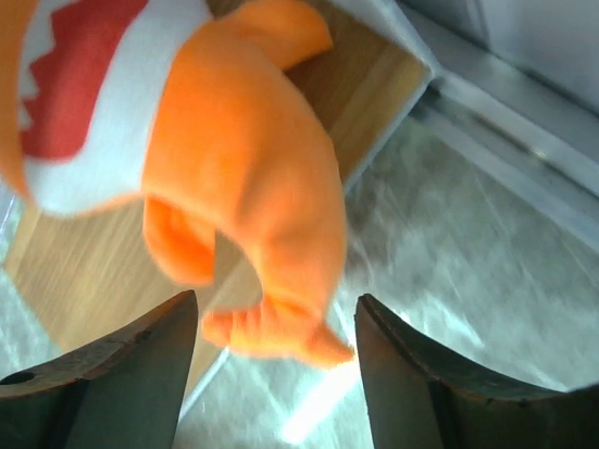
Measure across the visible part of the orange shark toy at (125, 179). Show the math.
True span ≈ 13.8 cm
Edge pixels: (4, 179), (339, 179)
Apparent span = 339 - 4 = 335 px
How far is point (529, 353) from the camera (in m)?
0.178
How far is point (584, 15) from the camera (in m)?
0.134
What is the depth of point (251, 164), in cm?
15.3
